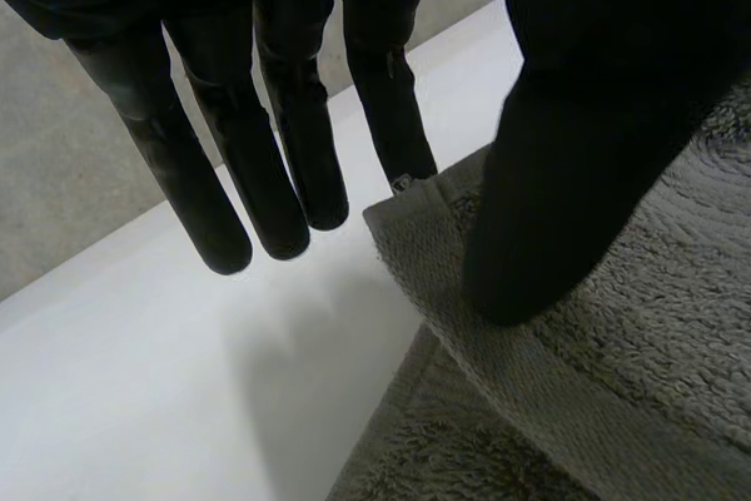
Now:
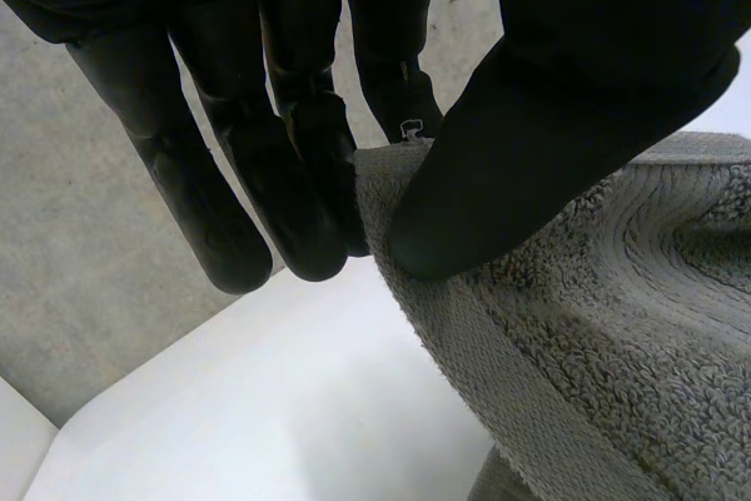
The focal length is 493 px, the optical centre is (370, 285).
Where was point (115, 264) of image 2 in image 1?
[24, 145]
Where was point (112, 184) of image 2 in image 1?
[12, 45]
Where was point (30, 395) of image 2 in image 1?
out of view
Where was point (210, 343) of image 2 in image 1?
[134, 236]
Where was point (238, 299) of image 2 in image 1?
hidden
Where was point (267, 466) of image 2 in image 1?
[164, 335]
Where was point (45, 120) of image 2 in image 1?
out of view
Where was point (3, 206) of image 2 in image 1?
out of view
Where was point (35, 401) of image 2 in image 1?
out of view
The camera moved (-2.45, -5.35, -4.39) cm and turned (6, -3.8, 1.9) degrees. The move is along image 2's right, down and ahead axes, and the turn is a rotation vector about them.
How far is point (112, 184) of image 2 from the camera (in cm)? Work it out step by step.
Same point in image 1: (12, 45)
Lens distortion: small
Corrected for the turn = (12, 45) rotated by (-6, 3.8, -1.9) degrees = (67, 125)
Shift in y = 125 - 184 = -59 px
Pixels from centre = 125 - 285 = -160 px
Depth = (focal length * move down - pixels from centre * move ahead) / shift = (493 * (-5.35) - (-160) * (-4.39)) / (-59) = (-2637.55 - 702.4) / (-59) = -3339.95 / (-59) = 56.6 cm
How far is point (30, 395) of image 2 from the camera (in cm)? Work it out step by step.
Same point in image 1: out of view, so can't triangulate
Depth ~ 58.8 cm
